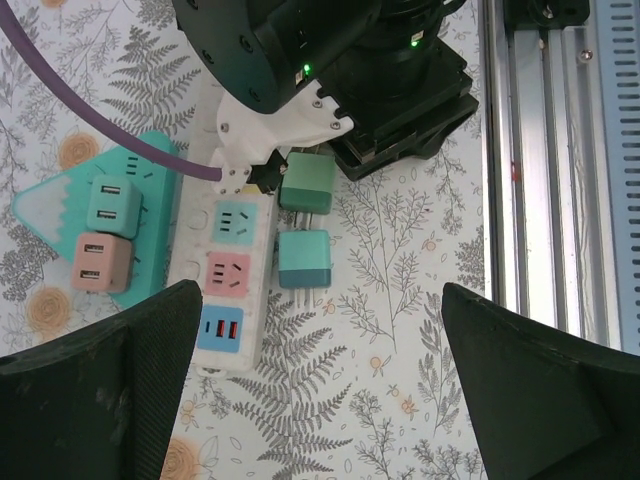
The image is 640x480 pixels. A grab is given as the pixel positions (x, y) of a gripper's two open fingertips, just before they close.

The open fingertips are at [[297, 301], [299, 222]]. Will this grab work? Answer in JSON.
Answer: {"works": true}

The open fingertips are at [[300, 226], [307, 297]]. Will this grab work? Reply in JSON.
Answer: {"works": true}

